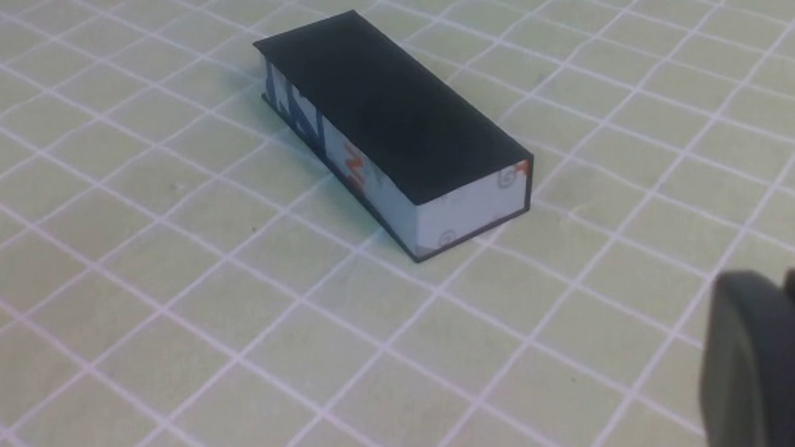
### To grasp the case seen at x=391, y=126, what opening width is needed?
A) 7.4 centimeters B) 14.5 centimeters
A

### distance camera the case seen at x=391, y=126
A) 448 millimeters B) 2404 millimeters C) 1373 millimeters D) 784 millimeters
A

